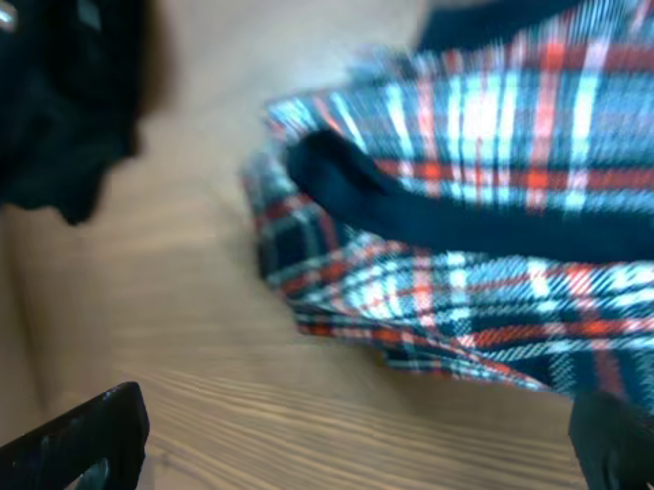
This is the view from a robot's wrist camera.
- Tell the distance of the fingers tips to the plaid garment near [650, 89]. Use m.
- 0.116m
- Lateral shift needed to align the end effector with the black garment near [41, 134] (m)?
- Left: 0.296m
- how much further does the gripper need to advance to be level with the black garment near [41, 134]
Use m.
- 0.324m
